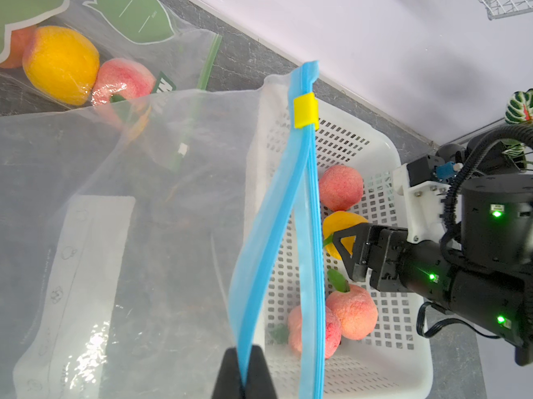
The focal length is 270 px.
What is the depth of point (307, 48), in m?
0.567
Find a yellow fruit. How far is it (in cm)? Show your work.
Position in the image: (60, 54)
Opposite edges: (47, 93), (77, 32)
Size in pixels = √((77 - 47)² + (93 - 32)²) = 68 px
Real size ≈ 6.8 cm
Depth = focal length · real size / size in pixels = 270 · 6.8 / 68 = 27.0 cm
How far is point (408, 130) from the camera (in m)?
0.715
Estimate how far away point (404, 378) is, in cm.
34.3
